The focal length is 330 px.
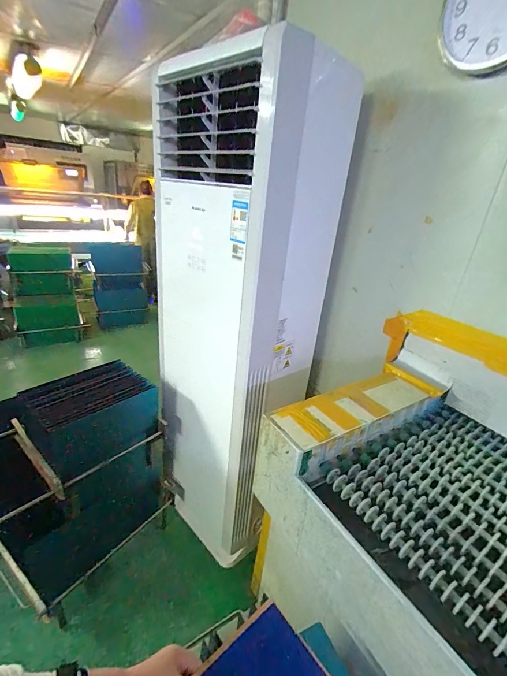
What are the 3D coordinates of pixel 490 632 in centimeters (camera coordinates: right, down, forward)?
(36.2, 45.0, 49.9)

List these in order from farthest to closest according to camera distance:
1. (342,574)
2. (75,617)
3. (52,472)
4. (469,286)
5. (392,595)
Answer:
(75,617)
(52,472)
(469,286)
(342,574)
(392,595)

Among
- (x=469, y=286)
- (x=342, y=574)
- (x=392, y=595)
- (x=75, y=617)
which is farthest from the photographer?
(x=75, y=617)

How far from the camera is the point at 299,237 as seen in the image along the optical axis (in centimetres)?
100.5

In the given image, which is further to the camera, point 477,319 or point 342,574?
point 477,319

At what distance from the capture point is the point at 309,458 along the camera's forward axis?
2.415ft

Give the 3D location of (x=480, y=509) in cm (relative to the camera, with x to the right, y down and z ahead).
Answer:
(49.0, 37.0, 70.5)

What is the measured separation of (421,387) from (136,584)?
147.2cm

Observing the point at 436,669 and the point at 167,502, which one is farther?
the point at 167,502

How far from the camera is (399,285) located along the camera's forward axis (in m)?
1.09

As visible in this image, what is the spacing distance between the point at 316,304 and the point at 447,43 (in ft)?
2.60

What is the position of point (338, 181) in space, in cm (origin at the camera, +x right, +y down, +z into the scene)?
(28.0, -51.4, 107.5)

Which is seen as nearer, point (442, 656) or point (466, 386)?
point (442, 656)

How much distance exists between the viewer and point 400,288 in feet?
3.59

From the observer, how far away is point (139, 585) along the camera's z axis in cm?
145.1

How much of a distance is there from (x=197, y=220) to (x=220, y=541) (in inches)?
55.90

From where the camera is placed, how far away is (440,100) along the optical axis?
0.92m

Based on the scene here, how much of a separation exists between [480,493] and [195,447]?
4.059 ft

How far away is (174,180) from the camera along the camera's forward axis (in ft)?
3.82

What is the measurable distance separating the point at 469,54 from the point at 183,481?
1.90 metres

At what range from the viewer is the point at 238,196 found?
0.94m

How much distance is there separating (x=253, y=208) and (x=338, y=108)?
0.39 meters

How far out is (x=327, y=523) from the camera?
2.139ft
